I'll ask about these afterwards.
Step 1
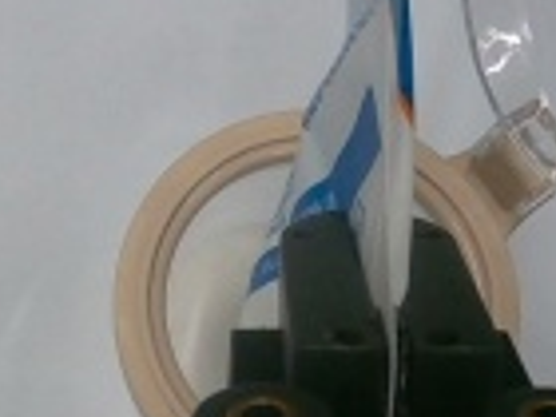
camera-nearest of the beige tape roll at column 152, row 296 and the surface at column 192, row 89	the beige tape roll at column 152, row 296
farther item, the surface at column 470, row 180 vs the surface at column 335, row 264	the surface at column 470, row 180
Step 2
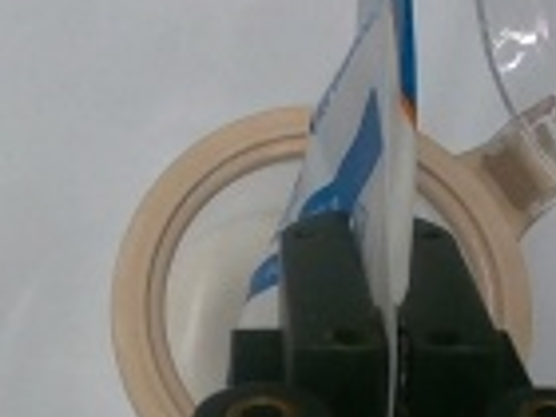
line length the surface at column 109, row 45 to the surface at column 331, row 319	19.5 cm
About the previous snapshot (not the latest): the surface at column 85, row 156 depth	26.6 cm
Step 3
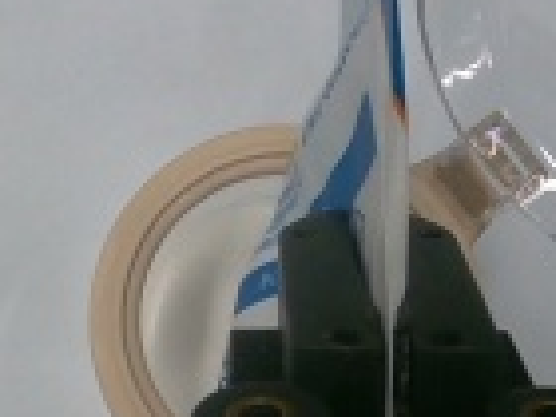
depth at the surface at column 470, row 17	15.6 cm
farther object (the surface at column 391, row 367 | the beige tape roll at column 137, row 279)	the beige tape roll at column 137, row 279
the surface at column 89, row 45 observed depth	27.6 cm
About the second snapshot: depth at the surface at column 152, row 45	27.1 cm
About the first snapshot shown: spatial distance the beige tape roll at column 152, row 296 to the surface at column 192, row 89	12.7 cm
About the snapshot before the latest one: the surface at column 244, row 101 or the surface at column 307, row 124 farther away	the surface at column 244, row 101
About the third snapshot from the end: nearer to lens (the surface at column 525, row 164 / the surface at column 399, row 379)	the surface at column 399, row 379
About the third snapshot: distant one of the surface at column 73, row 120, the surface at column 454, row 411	the surface at column 73, row 120
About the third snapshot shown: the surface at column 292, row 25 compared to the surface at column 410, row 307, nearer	the surface at column 410, row 307
